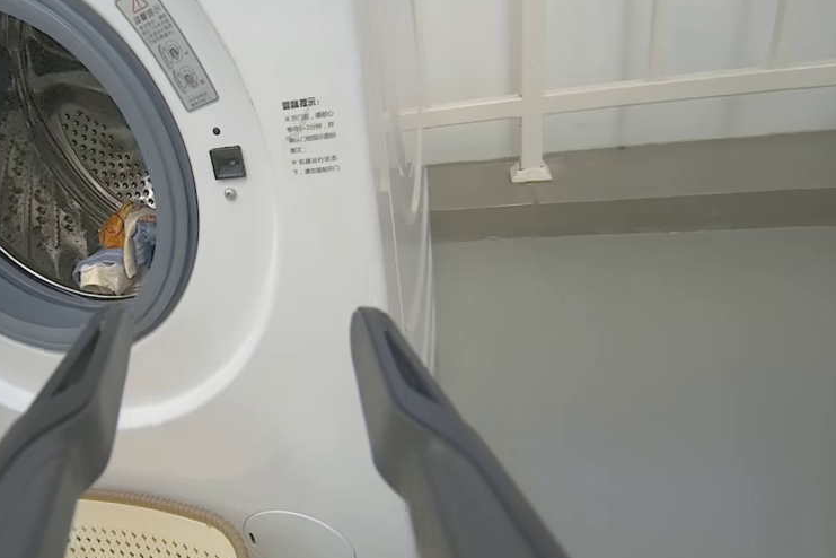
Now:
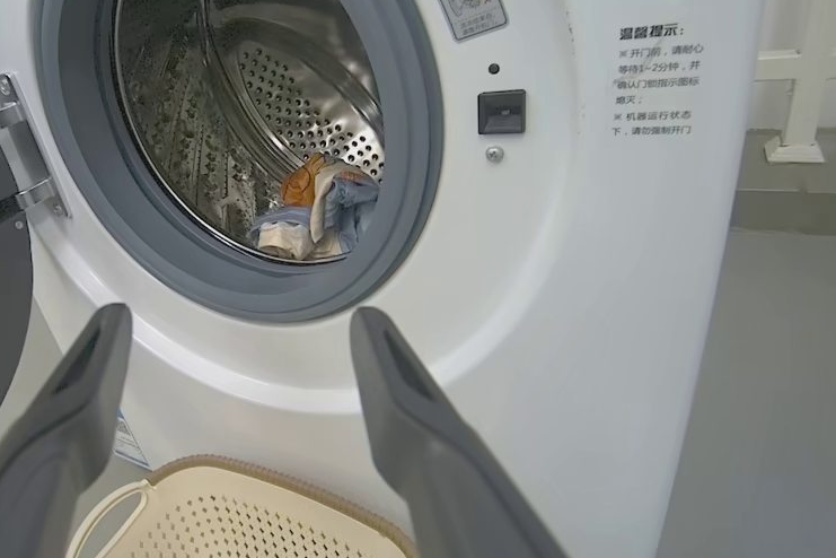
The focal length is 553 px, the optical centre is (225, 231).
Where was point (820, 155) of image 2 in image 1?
[548, 174]
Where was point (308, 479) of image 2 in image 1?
[142, 495]
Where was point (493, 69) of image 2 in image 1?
[216, 131]
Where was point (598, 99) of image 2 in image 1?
[279, 151]
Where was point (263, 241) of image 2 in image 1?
[84, 281]
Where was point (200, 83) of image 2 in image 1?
[25, 142]
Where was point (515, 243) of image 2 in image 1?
[257, 262]
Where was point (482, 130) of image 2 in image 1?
[218, 176]
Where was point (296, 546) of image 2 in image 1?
[134, 556]
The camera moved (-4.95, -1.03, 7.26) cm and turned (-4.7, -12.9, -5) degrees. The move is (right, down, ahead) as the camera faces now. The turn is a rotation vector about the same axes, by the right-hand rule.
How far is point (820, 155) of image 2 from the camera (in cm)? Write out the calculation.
In image 1: (548, 174)
Lens distortion: too large to triangulate
Depth by eye ~ 72.7 cm
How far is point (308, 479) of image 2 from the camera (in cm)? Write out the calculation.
In image 1: (142, 495)
Lens distortion: small
Corrected for the turn = (142, 495) rotated by (4.7, 12.9, 5) degrees = (248, 436)
Shift in x = 248 - 308 = -60 px
Pixels from centre = 248 - 225 = 23 px
Depth = (focal length * move right - pixels from centre * move ahead) / shift = (553 * (-4.95) - 23 * 7.26) / (-60) = (-2737.35 - 166.98) / (-60) = -2904.33 / (-60) = 48.4 cm
